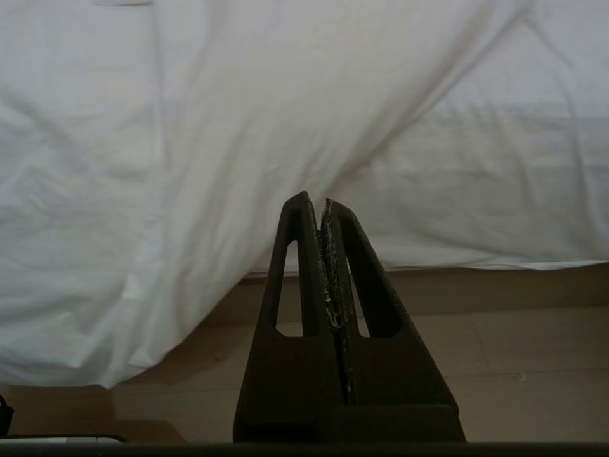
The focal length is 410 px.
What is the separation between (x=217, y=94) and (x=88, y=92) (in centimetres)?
12.7

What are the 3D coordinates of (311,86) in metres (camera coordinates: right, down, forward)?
(0.005, -0.117, 0.339)

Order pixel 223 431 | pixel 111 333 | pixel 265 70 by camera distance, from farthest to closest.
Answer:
1. pixel 223 431
2. pixel 111 333
3. pixel 265 70

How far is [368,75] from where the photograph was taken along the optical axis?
34.9cm

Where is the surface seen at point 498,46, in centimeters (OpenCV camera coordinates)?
(19.1, -18.0, 41.2)

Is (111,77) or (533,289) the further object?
(533,289)

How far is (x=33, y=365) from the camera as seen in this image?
1.438 ft

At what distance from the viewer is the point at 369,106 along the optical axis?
13.93 inches

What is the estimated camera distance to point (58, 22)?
0.39 metres

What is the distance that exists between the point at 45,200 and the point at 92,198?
0.157 feet

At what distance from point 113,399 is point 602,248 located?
0.81 m

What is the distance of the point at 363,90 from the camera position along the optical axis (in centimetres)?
35.0

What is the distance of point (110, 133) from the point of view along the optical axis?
358 millimetres

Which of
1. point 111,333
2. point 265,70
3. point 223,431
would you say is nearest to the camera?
point 265,70

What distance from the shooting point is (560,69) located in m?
0.41

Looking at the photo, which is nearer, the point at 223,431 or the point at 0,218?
the point at 0,218

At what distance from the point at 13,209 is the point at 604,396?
0.96 m

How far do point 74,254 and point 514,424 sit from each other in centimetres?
74.9

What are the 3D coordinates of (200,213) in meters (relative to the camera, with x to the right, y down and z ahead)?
(-0.087, -0.012, 0.340)

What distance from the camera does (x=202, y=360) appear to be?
0.79 m

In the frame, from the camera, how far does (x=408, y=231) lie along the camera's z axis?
482 mm

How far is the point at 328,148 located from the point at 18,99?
283 millimetres
